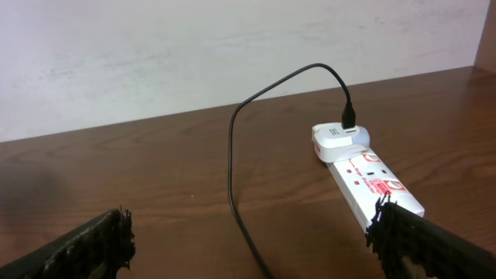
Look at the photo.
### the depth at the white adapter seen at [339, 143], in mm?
Roughly 341 millimeters from the viewpoint.

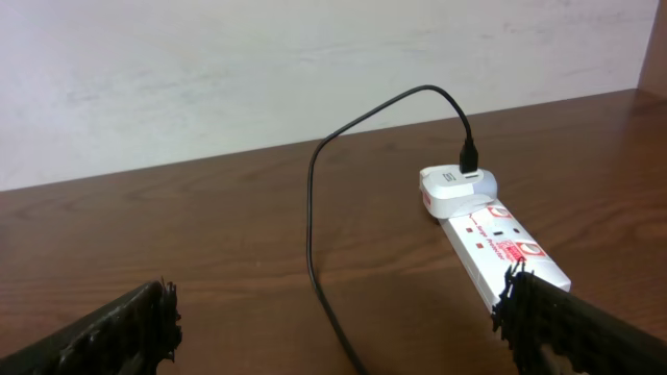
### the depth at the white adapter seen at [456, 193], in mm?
Roughly 341 millimeters from the viewpoint.

